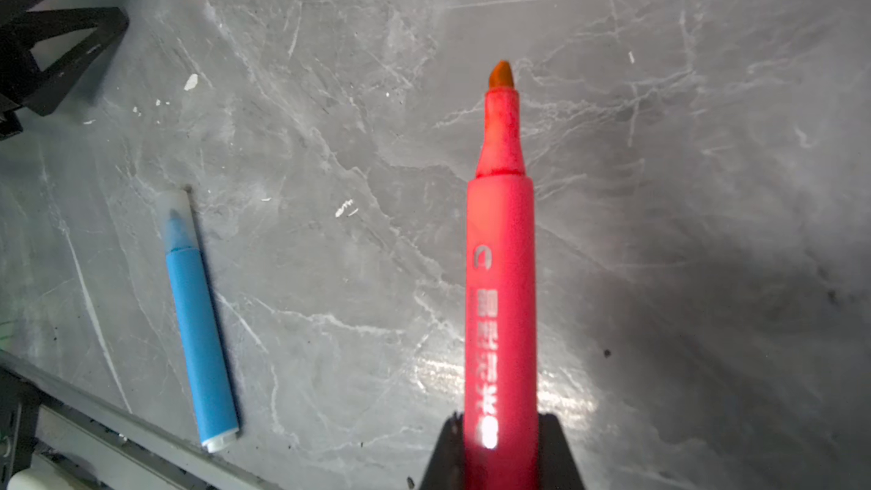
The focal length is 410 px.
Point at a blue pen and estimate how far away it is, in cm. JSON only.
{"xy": [214, 407], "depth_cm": 20.0}
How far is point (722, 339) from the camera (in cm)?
12.2
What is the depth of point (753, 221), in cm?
12.1
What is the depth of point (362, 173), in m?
0.186
